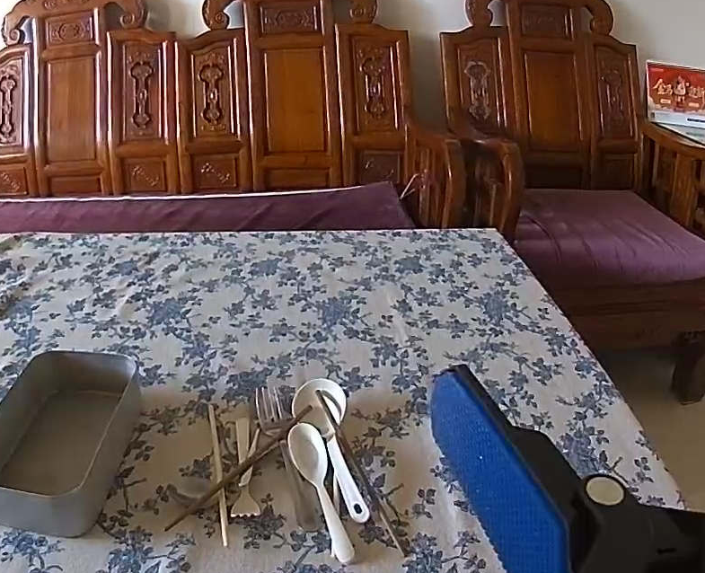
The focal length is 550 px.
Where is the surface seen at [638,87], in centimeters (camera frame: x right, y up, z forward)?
(100.3, 60.7, 160.5)

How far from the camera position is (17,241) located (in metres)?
0.929

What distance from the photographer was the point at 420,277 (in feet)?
2.836

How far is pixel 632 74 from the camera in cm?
159.4

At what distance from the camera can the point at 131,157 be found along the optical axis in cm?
157.2

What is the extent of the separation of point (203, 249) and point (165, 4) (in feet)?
3.412

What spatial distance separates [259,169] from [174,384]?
111.4cm

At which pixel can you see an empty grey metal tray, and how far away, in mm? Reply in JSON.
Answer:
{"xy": [57, 445], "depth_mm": 481}

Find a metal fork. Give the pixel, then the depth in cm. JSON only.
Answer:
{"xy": [270, 409], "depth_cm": 56.7}

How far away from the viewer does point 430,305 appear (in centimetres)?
78.5

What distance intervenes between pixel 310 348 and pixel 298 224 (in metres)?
0.705

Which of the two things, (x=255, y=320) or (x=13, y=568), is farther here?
(x=255, y=320)

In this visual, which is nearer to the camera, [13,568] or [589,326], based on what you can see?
[13,568]

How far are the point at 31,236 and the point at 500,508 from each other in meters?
1.087

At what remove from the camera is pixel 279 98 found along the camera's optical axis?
1.563 meters

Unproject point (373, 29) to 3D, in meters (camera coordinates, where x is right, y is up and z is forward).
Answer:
(0.091, 0.755, 1.532)

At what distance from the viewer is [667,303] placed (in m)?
1.180

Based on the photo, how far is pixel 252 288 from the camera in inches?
32.01

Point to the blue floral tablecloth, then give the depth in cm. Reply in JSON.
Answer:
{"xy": [264, 296], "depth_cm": 79.6}

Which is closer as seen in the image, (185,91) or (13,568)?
(13,568)
